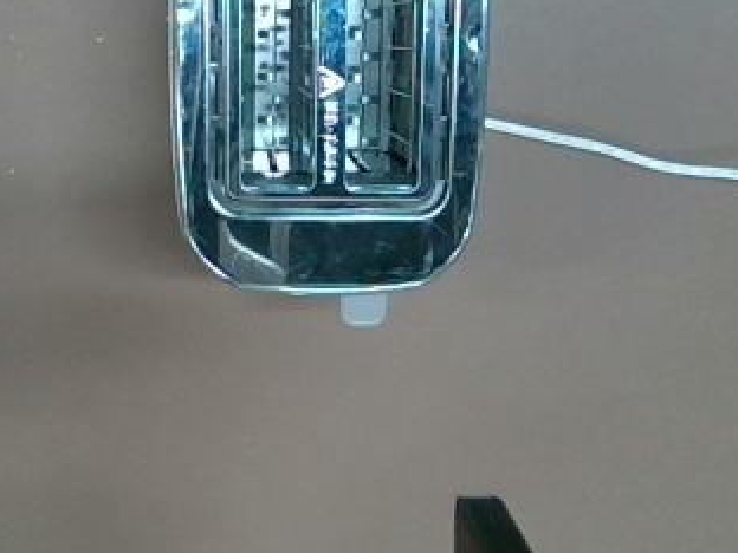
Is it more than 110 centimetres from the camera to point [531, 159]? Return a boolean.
False

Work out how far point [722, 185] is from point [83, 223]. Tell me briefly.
Approximately 44.8 centimetres.

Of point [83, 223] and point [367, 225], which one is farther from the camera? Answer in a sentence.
I think point [83, 223].

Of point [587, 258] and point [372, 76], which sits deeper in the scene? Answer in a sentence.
Point [587, 258] is deeper.

